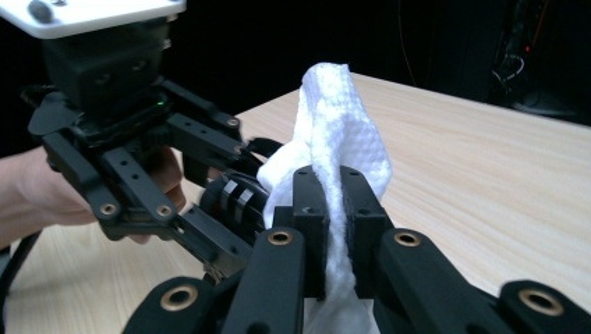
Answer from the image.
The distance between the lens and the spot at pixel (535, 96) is 159.6 centimeters.
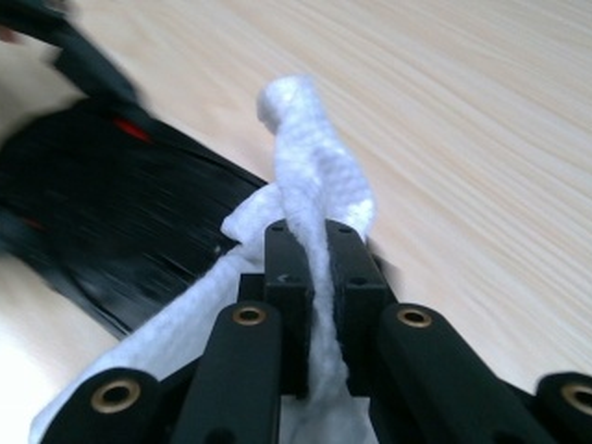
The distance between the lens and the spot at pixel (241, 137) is 19.6 centimeters.
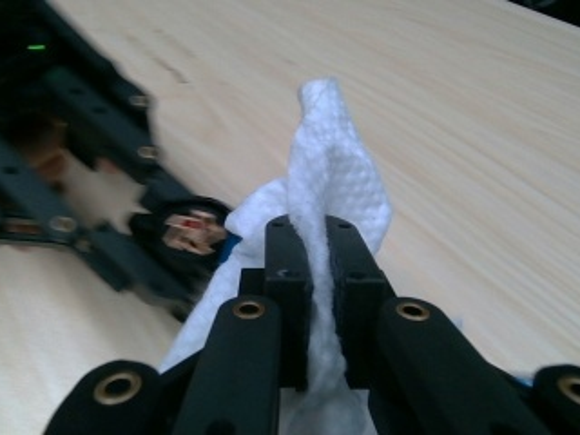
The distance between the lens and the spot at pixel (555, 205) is 23.0 centimeters.
